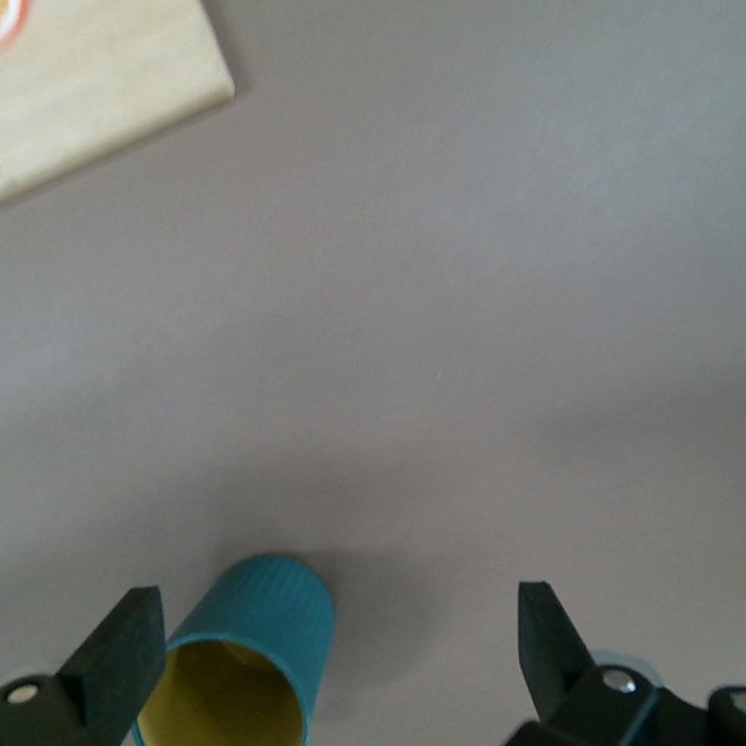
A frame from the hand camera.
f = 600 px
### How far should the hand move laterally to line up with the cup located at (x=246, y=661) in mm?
69 mm left.

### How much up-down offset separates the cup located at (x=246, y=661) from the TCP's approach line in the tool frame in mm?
134 mm down.

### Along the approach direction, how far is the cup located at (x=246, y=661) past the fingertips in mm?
181 mm.

